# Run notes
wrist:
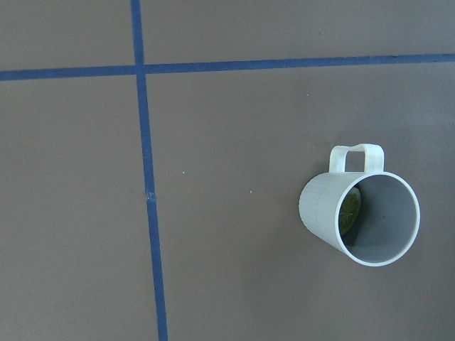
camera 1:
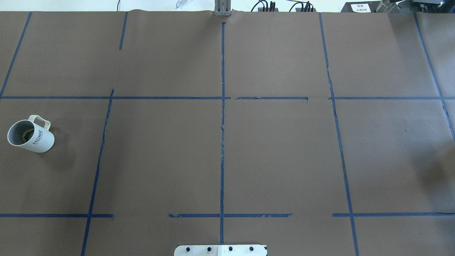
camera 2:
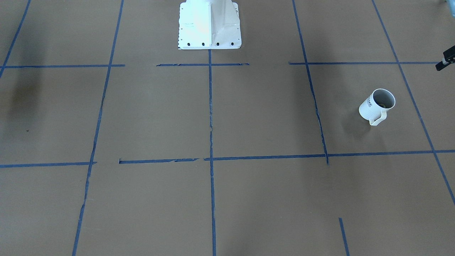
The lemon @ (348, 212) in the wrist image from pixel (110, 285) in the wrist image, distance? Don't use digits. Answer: Twenty-seven centimetres
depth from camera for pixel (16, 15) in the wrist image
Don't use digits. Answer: Thirty-three centimetres
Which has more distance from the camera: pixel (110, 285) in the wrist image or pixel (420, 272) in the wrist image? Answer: Pixel (420, 272) in the wrist image
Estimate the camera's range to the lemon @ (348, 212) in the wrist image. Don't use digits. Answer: Thirty-eight centimetres
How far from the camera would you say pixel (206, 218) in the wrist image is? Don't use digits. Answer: Thirty-seven centimetres
